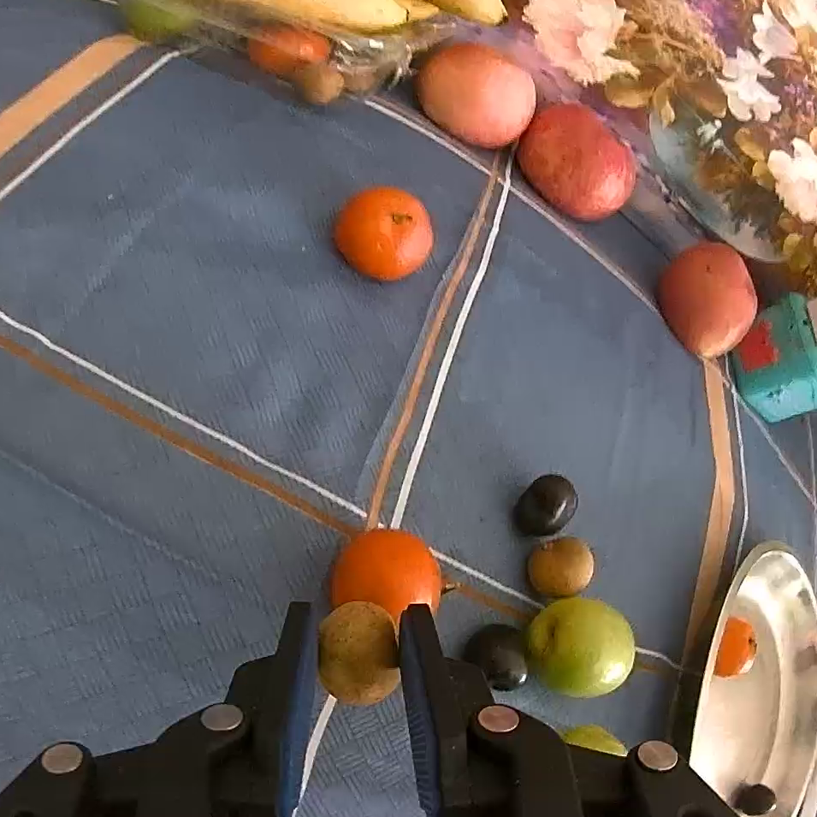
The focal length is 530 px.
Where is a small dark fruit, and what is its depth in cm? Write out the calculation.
Position in the image: (545, 508)
Opposite edges: (520, 532), (570, 481)
Span in pixels = sqrt((570 - 520)**2 + (532 - 481)**2) = 71 px
True span ~ 2.8 cm
Depth = focal length * true span / span in pixels = 530 * 2.8 / 71 = 20.9 cm
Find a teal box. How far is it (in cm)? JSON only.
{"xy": [782, 373], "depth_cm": 29.2}
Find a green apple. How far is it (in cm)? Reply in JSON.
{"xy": [578, 639], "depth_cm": 16.8}
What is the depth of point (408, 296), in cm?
21.2
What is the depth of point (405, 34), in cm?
19.4
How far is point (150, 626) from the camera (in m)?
0.143
